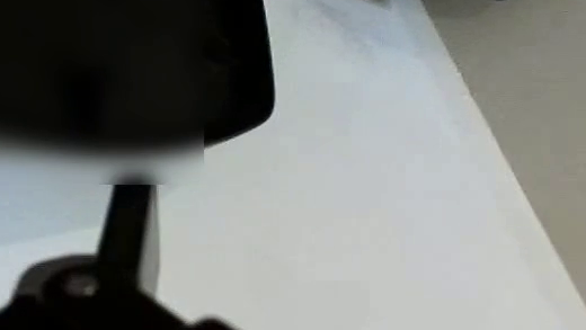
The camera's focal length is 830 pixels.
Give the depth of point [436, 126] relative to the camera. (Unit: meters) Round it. 0.63 meters
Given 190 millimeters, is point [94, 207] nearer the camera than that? no
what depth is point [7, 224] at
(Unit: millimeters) 303 millimeters
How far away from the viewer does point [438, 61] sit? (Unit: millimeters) 709 millimeters
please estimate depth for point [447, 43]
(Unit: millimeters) 735 millimeters
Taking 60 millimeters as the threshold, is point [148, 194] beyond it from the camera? yes
